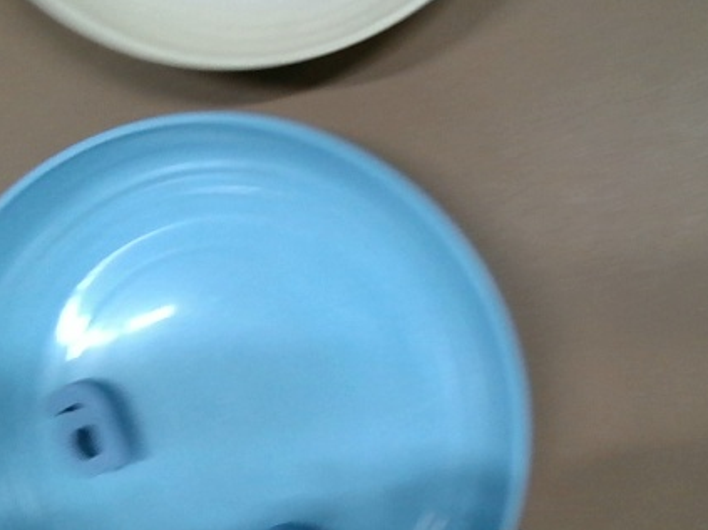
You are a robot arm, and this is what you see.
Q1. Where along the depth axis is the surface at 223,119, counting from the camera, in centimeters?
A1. 20.6 centimeters

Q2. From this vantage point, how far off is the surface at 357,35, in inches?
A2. 8.2 inches

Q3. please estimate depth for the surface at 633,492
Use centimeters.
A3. 21.7 centimeters

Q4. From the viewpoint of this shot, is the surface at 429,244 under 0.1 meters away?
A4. no

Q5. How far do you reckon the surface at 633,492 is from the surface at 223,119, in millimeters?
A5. 184 millimeters

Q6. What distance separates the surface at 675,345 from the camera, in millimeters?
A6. 217 millimeters

